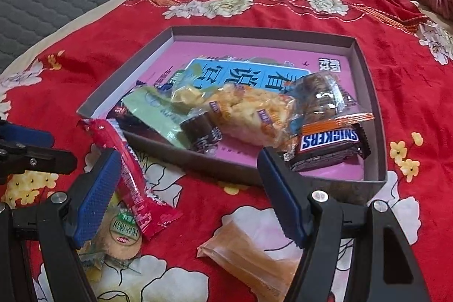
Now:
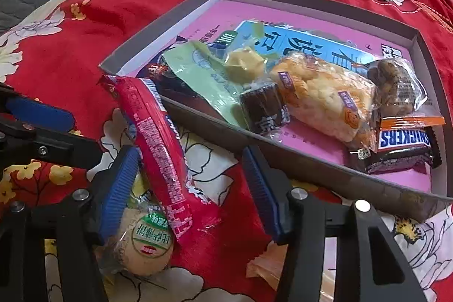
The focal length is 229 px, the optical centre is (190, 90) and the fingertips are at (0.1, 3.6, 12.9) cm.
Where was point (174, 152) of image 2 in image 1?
[134, 169]
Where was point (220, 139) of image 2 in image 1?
[170, 158]
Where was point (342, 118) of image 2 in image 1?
[261, 131]
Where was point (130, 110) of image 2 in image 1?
[101, 142]
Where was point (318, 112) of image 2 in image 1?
[244, 129]
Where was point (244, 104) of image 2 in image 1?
[184, 131]
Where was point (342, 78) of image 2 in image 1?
[263, 99]
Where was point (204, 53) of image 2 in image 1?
[154, 95]
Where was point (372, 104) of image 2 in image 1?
[290, 115]
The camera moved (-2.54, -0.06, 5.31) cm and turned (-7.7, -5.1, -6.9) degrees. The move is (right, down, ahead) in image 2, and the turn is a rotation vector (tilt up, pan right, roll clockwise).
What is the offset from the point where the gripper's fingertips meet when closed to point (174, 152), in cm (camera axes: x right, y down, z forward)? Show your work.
In image 1: (134, 169)
Lens distortion: too large to triangulate
Depth by eye ≈ 11.8 cm
Right of the camera = (x - centre x) × depth / focal length = (174 - 190) × 11.8 / 229 = -0.8 cm
Down from the camera = (y - centre y) × depth / focal length = (152 - 90) × 11.8 / 229 = 3.2 cm
Offset = (right, down, depth) - fingertips = (-0.8, 3.2, 11.8) - (0.1, 3.6, 12.9) = (-0.9, -0.4, -1.1) cm
Would the fingertips close on that exact spot? yes
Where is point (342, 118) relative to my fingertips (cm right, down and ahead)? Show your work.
In image 1: (261, 131)
Lens distortion: too large to triangulate
Depth by eye ≈ 12.0 cm
Right of the camera ≈ 9.5 cm
Down from the camera ≈ 1.8 cm
Offset = (right, down, depth) - fingertips = (9.5, 1.8, 12.0) - (0.1, 3.6, 12.9) = (9.4, -1.8, -0.9) cm
Would the fingertips close on that exact spot? no
